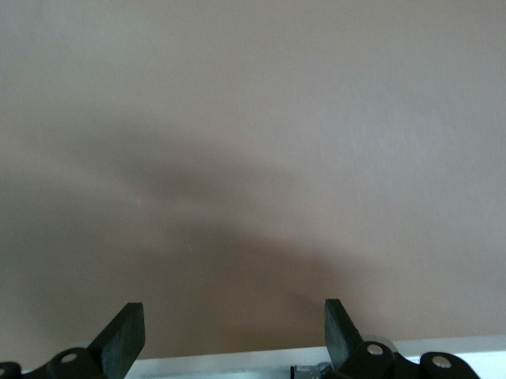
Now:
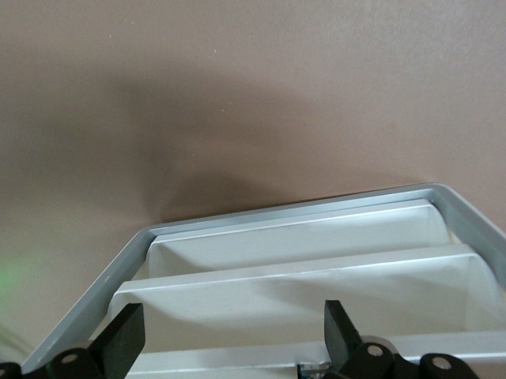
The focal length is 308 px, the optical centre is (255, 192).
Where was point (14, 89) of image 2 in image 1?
[56, 310]
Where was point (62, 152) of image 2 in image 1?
hidden
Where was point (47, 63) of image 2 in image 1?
[95, 296]
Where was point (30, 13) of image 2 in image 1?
[94, 261]
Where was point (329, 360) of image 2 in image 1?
on the gripper
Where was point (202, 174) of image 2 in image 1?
out of view
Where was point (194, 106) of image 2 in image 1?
[218, 346]
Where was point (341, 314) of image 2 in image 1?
on the gripper
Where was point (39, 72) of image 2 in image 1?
[85, 301]
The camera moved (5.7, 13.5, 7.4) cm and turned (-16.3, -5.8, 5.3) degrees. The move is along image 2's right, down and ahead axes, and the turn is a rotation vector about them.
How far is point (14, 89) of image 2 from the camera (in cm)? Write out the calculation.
Same point in image 1: (56, 310)
Lens distortion: small
Without the rotation = (56, 310) rotated by (16.3, 5.8, -5.3) degrees = (115, 228)
Disparity in y = 228 - 89 = 139 px
Pixels from centre = 228 - 192 = 36 px
Depth = (focal length * move down - pixels from centre * move ahead) / disparity = (308 * 13.5 - 36 * 7.4) / 139 = (4158 - 266.4) / 139 = 3891.6 / 139 = 28.0 cm
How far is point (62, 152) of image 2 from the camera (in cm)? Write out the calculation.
Same point in image 1: hidden, so can't triangulate
Depth ~ 29.5 cm
